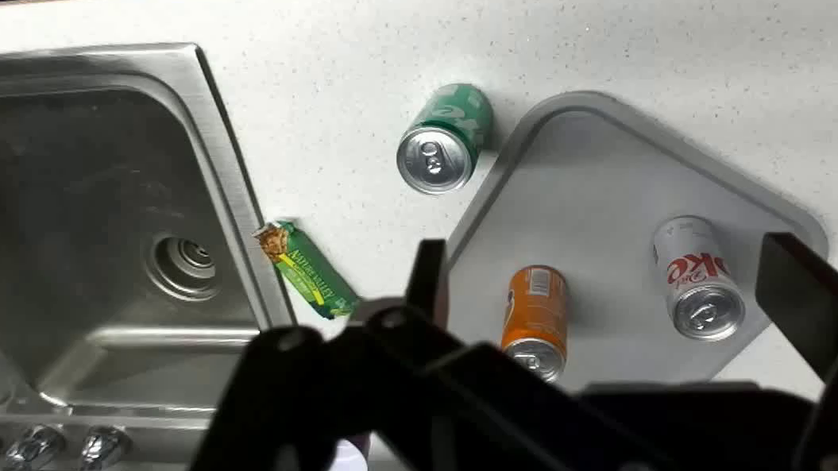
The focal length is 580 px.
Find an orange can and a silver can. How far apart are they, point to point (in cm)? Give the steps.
Orange can: pixel (538, 304), depth ~ 52.7 cm
Silver can: pixel (694, 271), depth ~ 46.3 cm
Offset in the image plane ~ 12.5 cm
Depth offset = 52.7 - 46.3 = 6.4 cm
Distance = sqrt(offset in the image plane**2 + depth offset**2) = sqrt(12.5**2 + 6.4**2) = 14.0 cm
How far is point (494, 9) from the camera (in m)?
0.460
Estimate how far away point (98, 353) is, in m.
0.769
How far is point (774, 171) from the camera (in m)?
0.497
